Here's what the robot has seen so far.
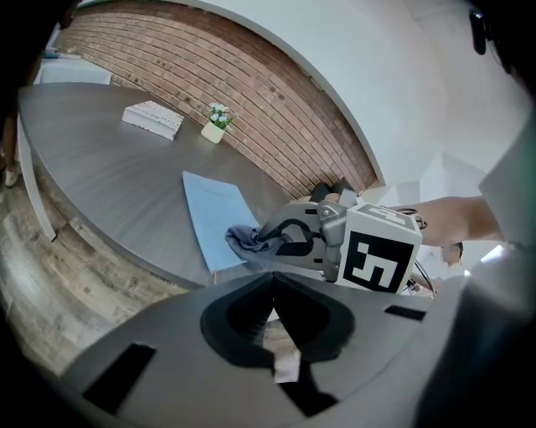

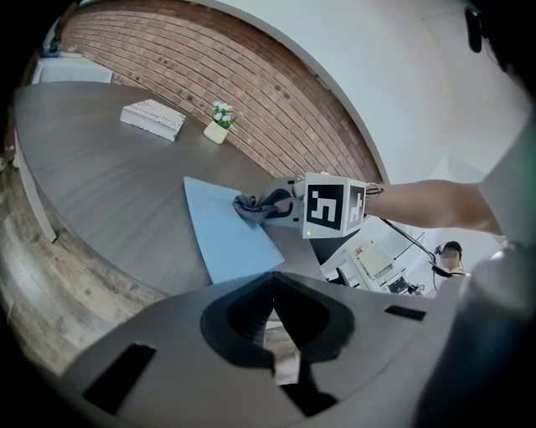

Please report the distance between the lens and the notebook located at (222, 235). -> Somewhere near 194 mm.
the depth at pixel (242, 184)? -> Pixel (242, 184) sits about 403 mm away.
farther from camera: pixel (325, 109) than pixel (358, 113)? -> Yes.
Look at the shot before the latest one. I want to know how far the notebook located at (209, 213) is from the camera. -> I'd say 214 mm.
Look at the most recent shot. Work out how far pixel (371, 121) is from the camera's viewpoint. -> The depth is 560 mm.
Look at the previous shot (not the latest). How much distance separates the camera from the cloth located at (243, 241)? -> 183 mm or so.
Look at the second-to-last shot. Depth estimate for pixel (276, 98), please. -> It's 615 mm away.
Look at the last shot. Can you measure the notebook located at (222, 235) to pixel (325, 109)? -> Close to 928 mm.
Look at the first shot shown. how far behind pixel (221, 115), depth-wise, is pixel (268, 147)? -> It's 299 mm deeper.
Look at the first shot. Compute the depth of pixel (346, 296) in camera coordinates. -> The depth is 55 mm.
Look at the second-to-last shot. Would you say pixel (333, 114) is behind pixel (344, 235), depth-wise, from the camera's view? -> Yes.
